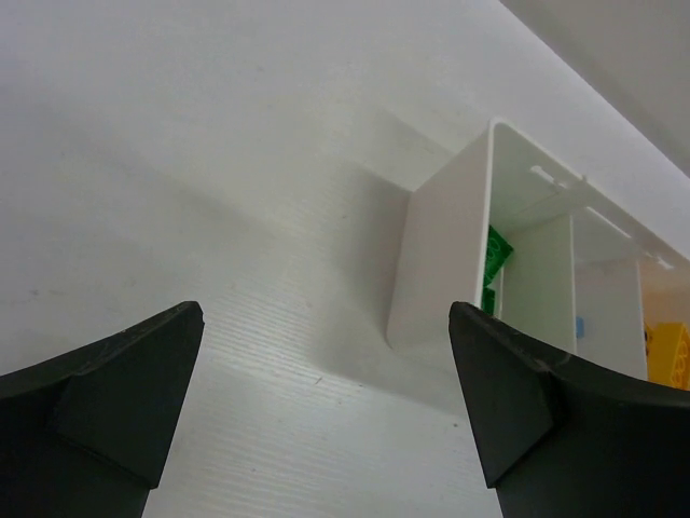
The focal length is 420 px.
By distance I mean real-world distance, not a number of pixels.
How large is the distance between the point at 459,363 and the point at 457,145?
27.5cm

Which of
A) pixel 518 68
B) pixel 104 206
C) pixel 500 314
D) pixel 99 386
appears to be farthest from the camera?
pixel 518 68

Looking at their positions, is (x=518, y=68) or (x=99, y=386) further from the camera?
(x=518, y=68)

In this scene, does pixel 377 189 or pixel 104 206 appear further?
pixel 377 189

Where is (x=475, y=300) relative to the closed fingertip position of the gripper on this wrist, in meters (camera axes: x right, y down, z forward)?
(0.067, 0.001, 0.049)

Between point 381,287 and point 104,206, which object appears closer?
point 104,206

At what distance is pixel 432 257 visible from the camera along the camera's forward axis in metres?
0.255

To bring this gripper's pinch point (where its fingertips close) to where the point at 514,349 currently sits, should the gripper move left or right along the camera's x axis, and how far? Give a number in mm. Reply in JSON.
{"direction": "right", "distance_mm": 45}

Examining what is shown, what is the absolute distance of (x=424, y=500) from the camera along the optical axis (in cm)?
26.1

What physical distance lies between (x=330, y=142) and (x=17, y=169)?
0.595 ft

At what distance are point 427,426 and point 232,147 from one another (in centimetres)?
21.8

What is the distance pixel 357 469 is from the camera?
0.801 feet

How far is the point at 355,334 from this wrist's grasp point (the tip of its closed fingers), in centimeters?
12.2

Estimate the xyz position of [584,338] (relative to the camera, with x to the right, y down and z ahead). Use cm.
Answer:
(20.2, 6.2, 35.5)

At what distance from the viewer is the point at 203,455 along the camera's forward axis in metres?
0.205

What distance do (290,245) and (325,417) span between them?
104mm

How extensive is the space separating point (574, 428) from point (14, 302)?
0.217 meters

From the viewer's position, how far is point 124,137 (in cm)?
22.6

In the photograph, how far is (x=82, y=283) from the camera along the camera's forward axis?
0.198 metres

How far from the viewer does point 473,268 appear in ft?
0.688

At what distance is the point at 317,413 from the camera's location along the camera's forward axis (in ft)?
0.791

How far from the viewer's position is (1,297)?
182 millimetres

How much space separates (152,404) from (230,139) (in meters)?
0.188

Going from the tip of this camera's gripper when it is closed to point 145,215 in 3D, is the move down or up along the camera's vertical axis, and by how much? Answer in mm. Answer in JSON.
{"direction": "up", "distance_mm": 42}

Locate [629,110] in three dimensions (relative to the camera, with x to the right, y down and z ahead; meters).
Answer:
(0.406, -0.222, 0.600)

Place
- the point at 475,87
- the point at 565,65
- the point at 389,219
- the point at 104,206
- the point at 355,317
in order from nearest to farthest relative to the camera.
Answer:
1. the point at 104,206
2. the point at 355,317
3. the point at 389,219
4. the point at 475,87
5. the point at 565,65

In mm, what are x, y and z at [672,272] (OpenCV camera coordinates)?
(276, 6, 355)
